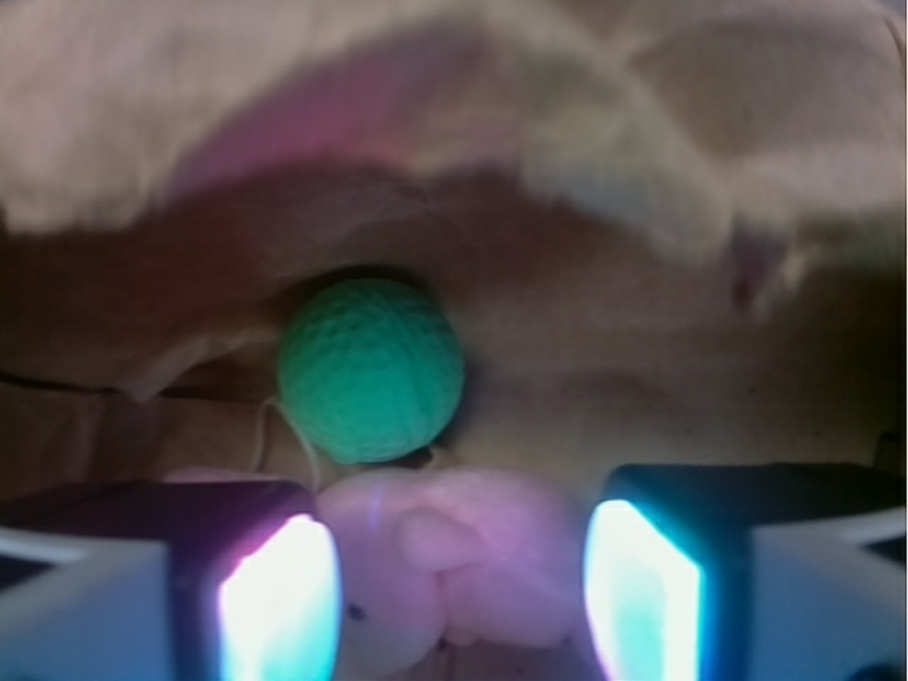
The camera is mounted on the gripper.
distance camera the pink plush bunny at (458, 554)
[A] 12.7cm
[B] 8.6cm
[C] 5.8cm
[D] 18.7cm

B

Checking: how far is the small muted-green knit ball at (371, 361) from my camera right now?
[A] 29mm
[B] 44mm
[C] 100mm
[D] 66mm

C

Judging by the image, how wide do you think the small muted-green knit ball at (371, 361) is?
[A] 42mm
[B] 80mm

A

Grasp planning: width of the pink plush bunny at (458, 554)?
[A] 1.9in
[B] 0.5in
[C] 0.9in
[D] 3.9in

A

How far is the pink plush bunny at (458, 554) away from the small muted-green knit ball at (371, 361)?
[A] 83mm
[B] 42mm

B

